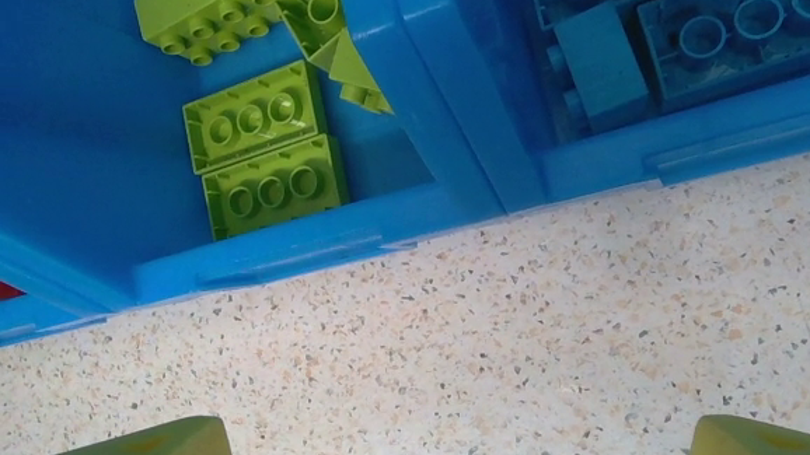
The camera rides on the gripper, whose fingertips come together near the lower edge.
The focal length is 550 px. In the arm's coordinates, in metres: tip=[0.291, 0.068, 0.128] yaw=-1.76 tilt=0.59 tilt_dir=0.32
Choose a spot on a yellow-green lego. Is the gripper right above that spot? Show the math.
Yellow-green lego: at (216, 6)
Spot straight below the gripper: (555, 344)
Error right in the picture ≈ -0.127 m
Error up in the picture ≈ 0.136 m
Picture right, in the arm's axes = (cos(yaw), sin(yaw)) = (cos(-1.76), sin(-1.76)) = (-0.188, -0.982)
Picture up, in the arm's axes = (-sin(yaw), cos(yaw)) = (0.982, -0.188)
Move = error right × picture right + error up × picture up = -0.127 × (-0.188, -0.982) + 0.136 × (0.982, -0.188) = (0.157, 0.099) m
Target = tip + move = (0.291, 0.068) + (0.157, 0.099) = (0.448, 0.167) m
Distance to move = √(0.157² + 0.099²) = 0.186 m
Lined up (within 0.02 m)? 0.186 ≥ 0.02, so no
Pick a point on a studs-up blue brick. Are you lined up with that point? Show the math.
Studs-up blue brick: at (593, 59)
Spot straight below the gripper: (555, 344)
Error right in the picture ≈ 0.019 m
Error up in the picture ≈ 0.094 m
Picture right, in the arm's axes = (cos(yaw), sin(yaw)) = (cos(-1.76), sin(-1.76)) = (-0.188, -0.982)
Picture up, in the arm's axes = (-sin(yaw), cos(yaw)) = (0.982, -0.188)
Move = error right × picture right + error up × picture up = 0.019 × (-0.188, -0.982) + 0.094 × (0.982, -0.188) = (0.089, -0.036) m
Target = tip + move = (0.291, 0.068) + (0.089, -0.036) = (0.380, 0.032) m
Distance to move = √(0.089² + (-0.036)²) = 0.096 m
Lined up (within 0.02 m)? 0.096 ≥ 0.02, so no
